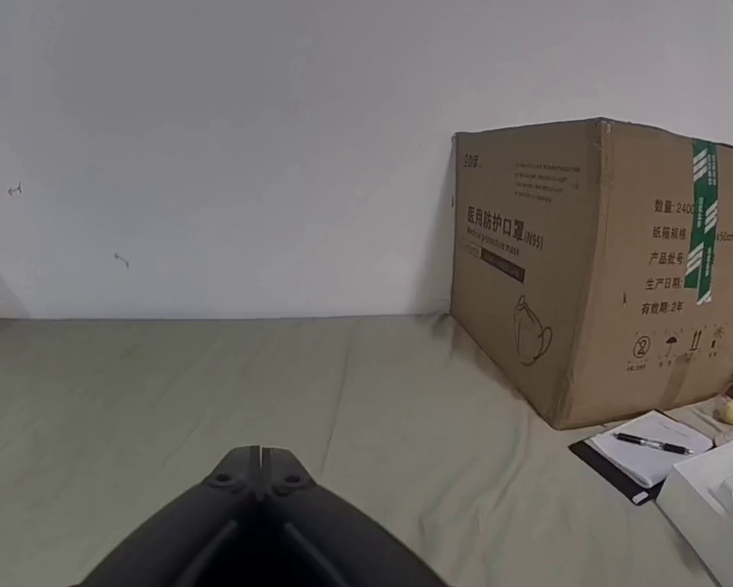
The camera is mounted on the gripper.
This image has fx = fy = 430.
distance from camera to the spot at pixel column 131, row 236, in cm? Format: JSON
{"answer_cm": 103.9}
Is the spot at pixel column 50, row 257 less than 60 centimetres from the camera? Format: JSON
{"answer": false}
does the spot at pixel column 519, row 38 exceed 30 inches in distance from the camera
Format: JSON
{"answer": true}
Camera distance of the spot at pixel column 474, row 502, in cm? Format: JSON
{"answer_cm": 52.8}
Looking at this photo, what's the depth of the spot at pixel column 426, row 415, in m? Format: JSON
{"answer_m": 0.731}
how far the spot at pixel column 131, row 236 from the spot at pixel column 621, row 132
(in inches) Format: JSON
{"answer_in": 44.4}
